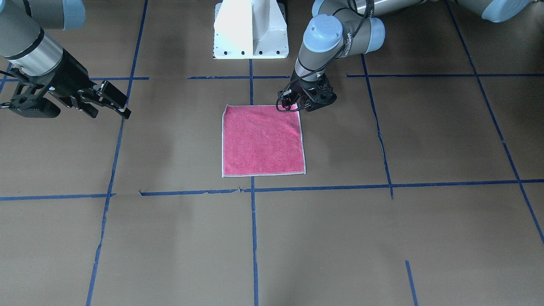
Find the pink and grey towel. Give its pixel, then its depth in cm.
(257, 140), 89.4 cm
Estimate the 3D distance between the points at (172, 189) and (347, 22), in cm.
62.4
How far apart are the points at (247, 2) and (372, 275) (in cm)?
85.7
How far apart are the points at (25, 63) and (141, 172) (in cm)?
41.9
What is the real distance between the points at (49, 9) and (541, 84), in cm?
145.8
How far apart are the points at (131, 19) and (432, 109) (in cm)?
111.1
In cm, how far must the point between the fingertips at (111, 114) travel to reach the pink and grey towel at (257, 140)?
39.4
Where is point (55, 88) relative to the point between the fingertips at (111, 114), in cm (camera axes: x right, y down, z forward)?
-2.6, -2.9, -13.6
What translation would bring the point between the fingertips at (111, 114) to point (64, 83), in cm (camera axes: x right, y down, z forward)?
-0.9, -3.8, -13.7
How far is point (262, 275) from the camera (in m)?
0.745
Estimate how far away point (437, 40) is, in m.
1.112
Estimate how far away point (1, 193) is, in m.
0.800
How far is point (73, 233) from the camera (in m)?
0.766
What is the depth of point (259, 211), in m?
0.811
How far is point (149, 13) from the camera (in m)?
1.090
